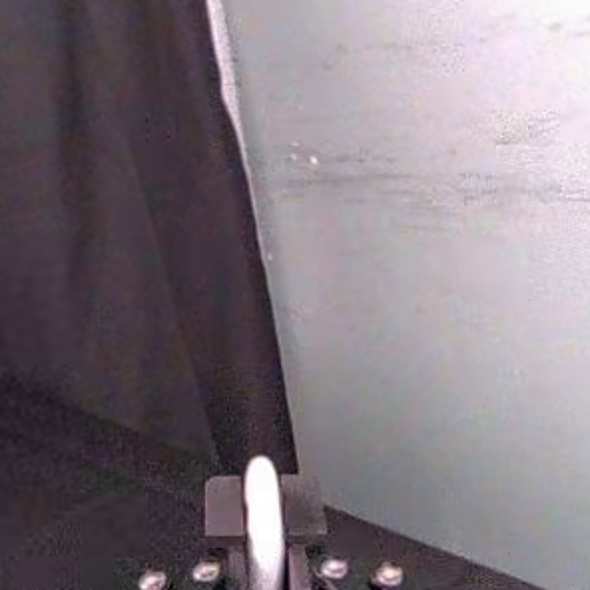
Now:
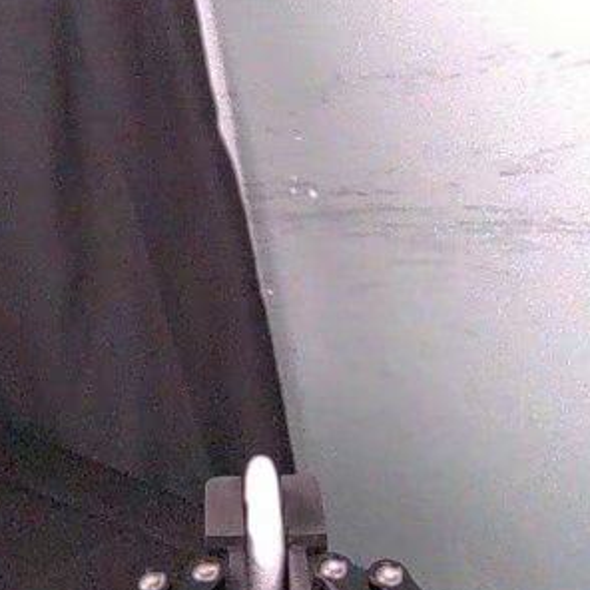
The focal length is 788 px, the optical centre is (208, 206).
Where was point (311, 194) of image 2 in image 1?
[312, 160]
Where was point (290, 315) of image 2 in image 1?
[289, 280]
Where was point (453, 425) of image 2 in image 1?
[447, 387]
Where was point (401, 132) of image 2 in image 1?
[402, 100]
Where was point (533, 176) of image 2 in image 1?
[530, 145]
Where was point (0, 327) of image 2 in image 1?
[6, 288]
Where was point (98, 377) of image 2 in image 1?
[101, 338]
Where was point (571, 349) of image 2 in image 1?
[562, 314]
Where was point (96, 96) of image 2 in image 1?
[101, 62]
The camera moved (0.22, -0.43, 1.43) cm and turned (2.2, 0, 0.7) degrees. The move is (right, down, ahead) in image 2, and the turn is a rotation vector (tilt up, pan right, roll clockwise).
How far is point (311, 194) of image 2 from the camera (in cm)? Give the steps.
In image 1: (312, 160)
Lens distortion: small
With the camera's turn undone = (312, 160) rotated by (-2.2, 0, -0.7) degrees = (311, 189)
Disparity in y = 189 − 194 = -5 px, too small to triangulate
Depth by eye ≈ 82.9 cm
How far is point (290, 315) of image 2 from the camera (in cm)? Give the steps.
In image 1: (289, 280)
Lens distortion: small
With the camera's turn undone = (289, 280) rotated by (-2.2, 0, -0.7) degrees = (290, 310)
Disparity in y = 310 − 315 = -5 px, too small to triangulate
Depth by eye ≈ 89.1 cm
